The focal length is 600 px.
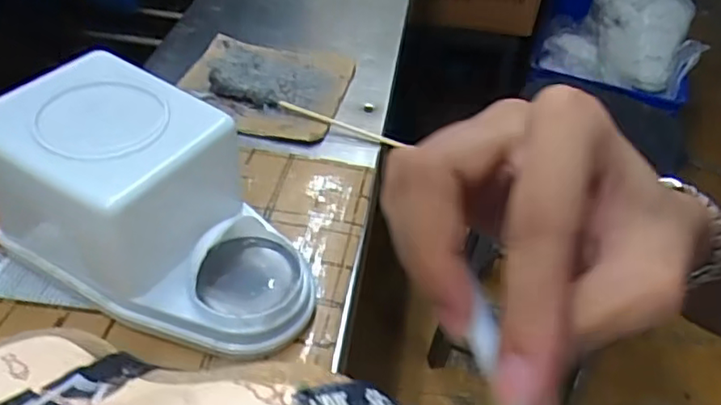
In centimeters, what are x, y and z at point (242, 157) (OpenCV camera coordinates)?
(-9.3, -3.7, 50.3)

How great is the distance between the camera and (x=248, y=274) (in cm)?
38.5

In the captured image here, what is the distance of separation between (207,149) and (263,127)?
18.6 cm

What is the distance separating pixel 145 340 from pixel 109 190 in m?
0.107

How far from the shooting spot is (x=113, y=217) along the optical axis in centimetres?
32.0

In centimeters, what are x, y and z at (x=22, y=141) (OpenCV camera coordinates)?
(-16.8, -3.1, 32.9)

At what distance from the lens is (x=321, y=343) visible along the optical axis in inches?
15.04

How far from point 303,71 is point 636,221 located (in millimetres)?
468

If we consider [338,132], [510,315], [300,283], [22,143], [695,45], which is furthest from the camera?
[695,45]

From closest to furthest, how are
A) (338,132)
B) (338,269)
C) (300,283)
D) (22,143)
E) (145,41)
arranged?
(22,143), (300,283), (338,269), (338,132), (145,41)

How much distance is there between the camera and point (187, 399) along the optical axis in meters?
0.169

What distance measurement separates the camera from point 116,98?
1.194 feet

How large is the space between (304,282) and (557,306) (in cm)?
25.1

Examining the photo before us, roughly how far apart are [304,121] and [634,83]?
1.396 meters

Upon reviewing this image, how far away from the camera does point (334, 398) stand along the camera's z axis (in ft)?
0.498

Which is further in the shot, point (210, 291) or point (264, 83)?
point (264, 83)

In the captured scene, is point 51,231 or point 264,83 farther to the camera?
point 264,83

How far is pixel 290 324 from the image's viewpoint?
36.4cm

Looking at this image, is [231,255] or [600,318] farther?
[231,255]

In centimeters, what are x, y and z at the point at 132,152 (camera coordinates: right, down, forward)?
(-11.9, -2.7, 33.8)

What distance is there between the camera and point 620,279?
163 millimetres

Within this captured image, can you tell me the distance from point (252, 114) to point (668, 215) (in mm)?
424

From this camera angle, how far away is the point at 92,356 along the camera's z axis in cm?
23.1
